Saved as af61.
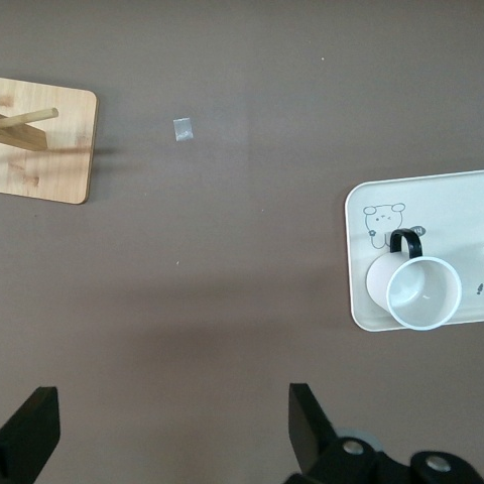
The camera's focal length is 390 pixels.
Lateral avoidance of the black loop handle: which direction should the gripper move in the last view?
Left
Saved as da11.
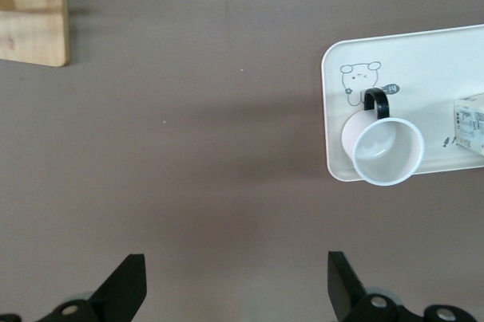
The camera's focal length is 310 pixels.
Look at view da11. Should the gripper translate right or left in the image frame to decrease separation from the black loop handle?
Right
